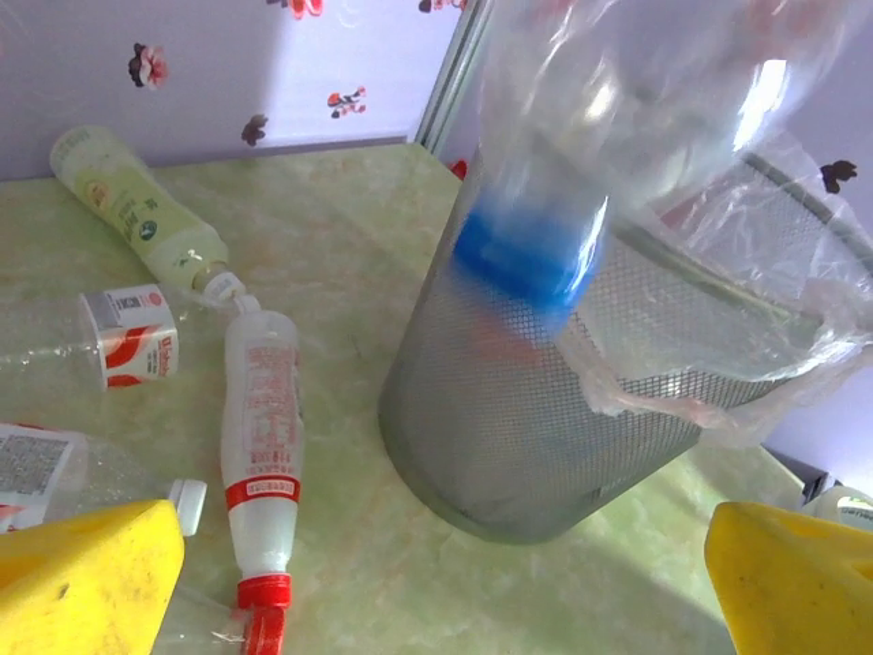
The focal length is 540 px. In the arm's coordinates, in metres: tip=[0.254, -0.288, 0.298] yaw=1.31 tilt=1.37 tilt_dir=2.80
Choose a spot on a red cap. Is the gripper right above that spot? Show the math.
Red cap: pixel (265, 594)
Going straight down, the gripper lands: below the image
Error right in the image ≈ -0.010 m
Error up in the image ≈ 0.074 m
Image right, in the arm's axes = (cos(yaw), sin(yaw)) = (cos(1.31), sin(1.31)) = (0.258, 0.966)
Image up, in the arm's axes = (-sin(yaw), cos(yaw)) = (-0.966, 0.258)
Move = error right × image right + error up × image up = -0.010 × (0.258, 0.966) + 0.074 × (-0.966, 0.258) = (-0.074, 0.009) m
Target = tip + move = (0.254, -0.288) + (-0.074, 0.009) = (0.180, -0.279) m
Distance to move = √((-0.074)² + 0.009²) = 0.075 m
Lined up (within 0.02 m)? 0.075 ≥ 0.02, so no
